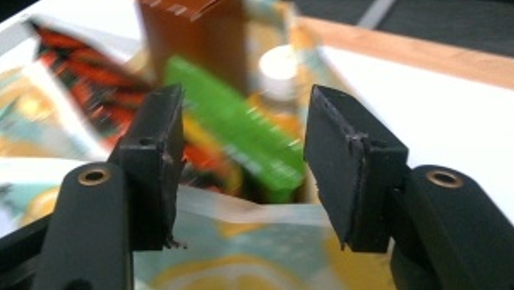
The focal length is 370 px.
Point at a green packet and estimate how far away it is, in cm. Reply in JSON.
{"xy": [257, 146], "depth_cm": 20.0}
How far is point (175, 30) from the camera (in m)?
0.234
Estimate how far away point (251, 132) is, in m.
0.203
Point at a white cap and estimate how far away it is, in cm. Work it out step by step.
Pixel: (278, 60)
Opposite edges: (277, 47), (277, 100)
Span in the image = 100 − 47 = 53 px
Physical span ≈ 3.2 cm
Depth = focal length × physical span ÷ span in the image = 370 × 3.2 ÷ 53 = 22.3 cm
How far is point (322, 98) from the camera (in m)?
0.097
